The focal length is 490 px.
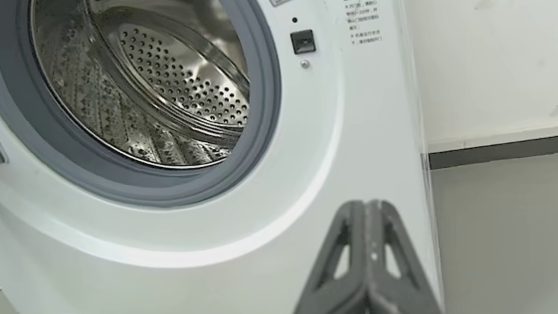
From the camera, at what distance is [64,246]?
2.227ft

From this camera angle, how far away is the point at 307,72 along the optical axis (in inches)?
20.14

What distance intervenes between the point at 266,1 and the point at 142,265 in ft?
1.235

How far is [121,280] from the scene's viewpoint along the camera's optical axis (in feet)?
2.248

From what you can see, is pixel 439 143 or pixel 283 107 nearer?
pixel 283 107

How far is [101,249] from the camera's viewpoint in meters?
0.676

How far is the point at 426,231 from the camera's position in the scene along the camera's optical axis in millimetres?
544

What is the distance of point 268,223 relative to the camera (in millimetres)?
606

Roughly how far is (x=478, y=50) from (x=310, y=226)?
2.161 feet

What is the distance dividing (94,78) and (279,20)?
0.564 metres

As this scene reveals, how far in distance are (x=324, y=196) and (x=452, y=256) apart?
430 millimetres

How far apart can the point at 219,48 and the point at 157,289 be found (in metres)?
0.451

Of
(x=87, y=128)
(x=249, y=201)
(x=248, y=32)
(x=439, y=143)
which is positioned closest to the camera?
(x=248, y=32)

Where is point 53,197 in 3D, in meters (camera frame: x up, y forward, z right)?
(-0.051, 0.668, -0.282)

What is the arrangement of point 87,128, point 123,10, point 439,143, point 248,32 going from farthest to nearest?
point 439,143, point 123,10, point 87,128, point 248,32

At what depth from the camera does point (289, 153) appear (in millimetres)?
560

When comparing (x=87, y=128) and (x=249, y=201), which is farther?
(x=87, y=128)

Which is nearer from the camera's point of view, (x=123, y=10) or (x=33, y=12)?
(x=33, y=12)

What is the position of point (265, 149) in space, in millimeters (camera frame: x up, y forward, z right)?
(9, 571, -15)

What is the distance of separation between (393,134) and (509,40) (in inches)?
25.39

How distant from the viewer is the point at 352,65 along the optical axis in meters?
0.476

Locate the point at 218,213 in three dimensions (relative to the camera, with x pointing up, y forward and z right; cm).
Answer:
(-6.8, 61.9, -7.3)

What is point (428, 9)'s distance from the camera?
3.290 feet
